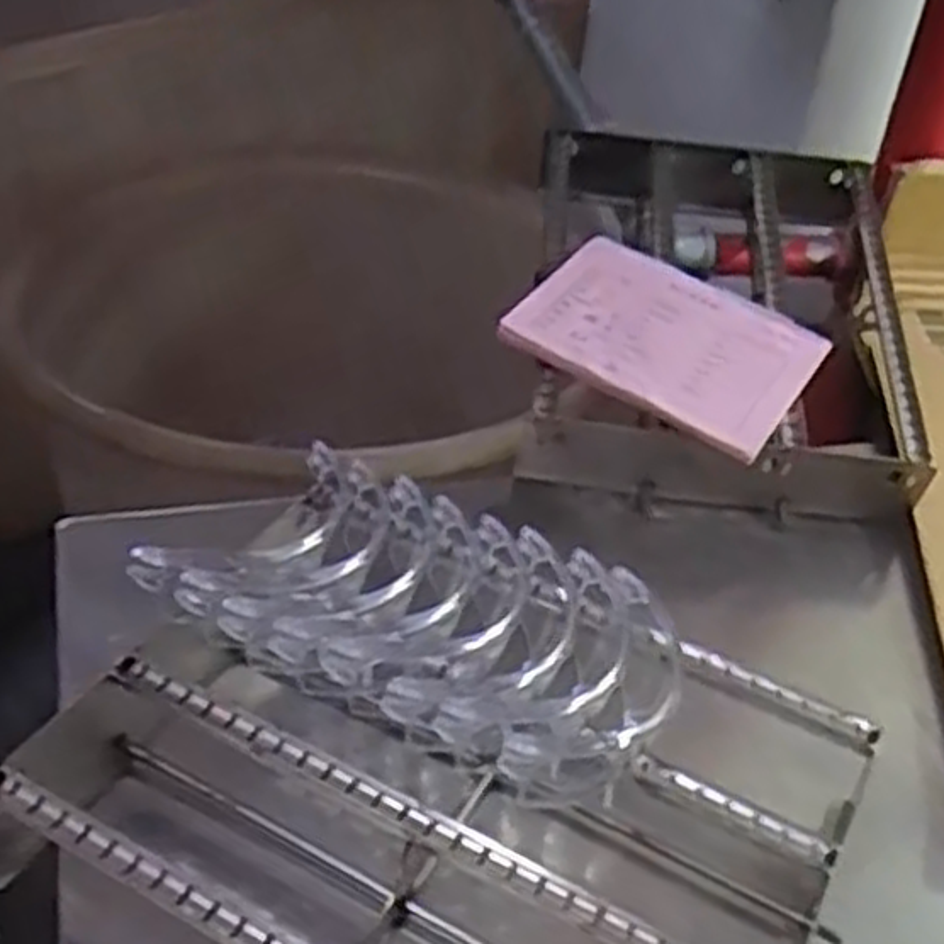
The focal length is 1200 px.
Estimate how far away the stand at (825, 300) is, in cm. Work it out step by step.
Endpoints: (514, 469), (934, 469)
Physical span ~ 28.7 cm
Apparent span = 934 - 514 = 420 px
Depth = focal length * physical span / apparent span = 1200 * 28.7 / 420 = 82.0 cm
